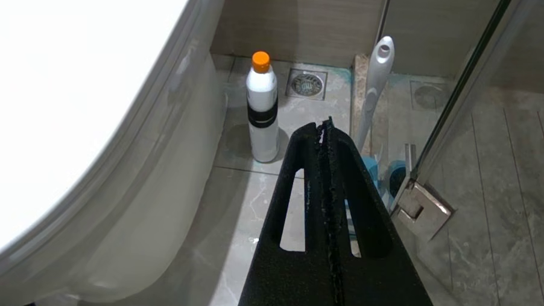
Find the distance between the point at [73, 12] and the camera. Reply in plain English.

The point at [73, 12] sits about 0.474 meters away.

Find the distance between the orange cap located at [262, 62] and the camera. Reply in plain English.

Close to 0.677 meters.

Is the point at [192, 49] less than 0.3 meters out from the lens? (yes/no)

no

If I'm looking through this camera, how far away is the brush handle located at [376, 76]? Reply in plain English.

0.457 meters, roughly.

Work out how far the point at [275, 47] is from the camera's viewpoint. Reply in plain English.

Its depth is about 1.007 meters.

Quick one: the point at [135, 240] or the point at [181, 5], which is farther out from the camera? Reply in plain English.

The more distant is the point at [135, 240].

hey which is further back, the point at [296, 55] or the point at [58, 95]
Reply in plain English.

The point at [296, 55] is farther.

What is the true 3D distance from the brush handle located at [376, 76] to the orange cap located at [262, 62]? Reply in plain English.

roughly 0.270 meters

